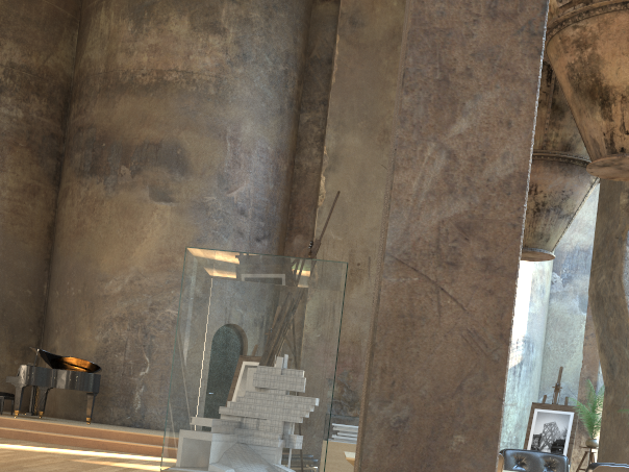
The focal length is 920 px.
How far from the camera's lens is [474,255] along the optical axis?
4.27 metres

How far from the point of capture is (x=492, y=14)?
4479 mm

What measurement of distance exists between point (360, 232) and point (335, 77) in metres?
1.94

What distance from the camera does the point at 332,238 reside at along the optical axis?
1138 cm

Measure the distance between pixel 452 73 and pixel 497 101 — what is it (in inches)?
9.5

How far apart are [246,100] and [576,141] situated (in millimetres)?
7792

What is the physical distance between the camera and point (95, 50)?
63.8 ft

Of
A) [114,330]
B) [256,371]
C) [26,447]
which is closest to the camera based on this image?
[26,447]

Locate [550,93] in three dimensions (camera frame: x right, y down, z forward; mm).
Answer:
(3127, -1848, 12994)

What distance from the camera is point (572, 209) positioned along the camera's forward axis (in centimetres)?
1358

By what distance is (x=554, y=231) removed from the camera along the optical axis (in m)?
13.6

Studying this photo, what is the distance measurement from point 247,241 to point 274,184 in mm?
1433

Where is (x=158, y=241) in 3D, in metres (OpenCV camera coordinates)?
(-3.05, 0.10, 18.02)

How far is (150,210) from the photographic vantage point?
18132 mm

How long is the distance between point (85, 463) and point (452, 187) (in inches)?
347

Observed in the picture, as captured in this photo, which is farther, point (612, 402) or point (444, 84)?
point (612, 402)

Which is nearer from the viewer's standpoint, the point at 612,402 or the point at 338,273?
the point at 612,402

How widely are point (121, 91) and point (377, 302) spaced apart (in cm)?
1545

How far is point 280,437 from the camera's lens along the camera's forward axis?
3107 cm

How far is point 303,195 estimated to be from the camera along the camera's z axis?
20.2 meters

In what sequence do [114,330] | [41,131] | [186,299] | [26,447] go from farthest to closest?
[186,299]
[41,131]
[114,330]
[26,447]

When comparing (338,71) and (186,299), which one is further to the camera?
(186,299)

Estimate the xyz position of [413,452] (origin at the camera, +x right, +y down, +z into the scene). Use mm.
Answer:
(456, 976, 4095)
